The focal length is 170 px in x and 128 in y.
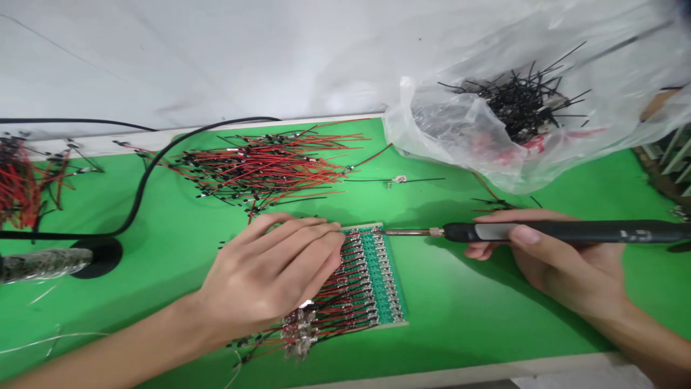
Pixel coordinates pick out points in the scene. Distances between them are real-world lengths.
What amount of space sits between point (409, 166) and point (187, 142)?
279mm

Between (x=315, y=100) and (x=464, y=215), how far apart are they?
262mm

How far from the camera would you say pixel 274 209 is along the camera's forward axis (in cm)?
19.8

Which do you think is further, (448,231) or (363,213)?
(363,213)

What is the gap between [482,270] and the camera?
0.18m

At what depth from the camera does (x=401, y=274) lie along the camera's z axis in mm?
184

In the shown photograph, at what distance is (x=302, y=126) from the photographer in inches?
8.41

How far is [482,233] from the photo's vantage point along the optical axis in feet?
0.46

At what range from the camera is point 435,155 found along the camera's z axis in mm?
140

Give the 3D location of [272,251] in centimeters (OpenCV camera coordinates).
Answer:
(-4.9, 4.9, 11.5)

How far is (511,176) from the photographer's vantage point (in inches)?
6.02

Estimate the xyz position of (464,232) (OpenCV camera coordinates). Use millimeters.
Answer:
(99, 41, 144)

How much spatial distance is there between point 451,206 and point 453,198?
0.044 feet

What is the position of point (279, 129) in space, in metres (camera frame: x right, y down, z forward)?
(-0.082, -0.109, 0.214)

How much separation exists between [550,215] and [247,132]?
0.32 m

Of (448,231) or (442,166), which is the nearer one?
(448,231)

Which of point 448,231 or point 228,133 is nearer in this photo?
point 448,231

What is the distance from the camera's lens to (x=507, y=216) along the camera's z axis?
14.2 centimetres

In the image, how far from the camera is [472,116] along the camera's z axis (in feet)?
0.52

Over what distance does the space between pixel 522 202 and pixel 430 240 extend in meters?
0.13

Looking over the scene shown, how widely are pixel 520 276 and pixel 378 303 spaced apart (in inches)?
6.17
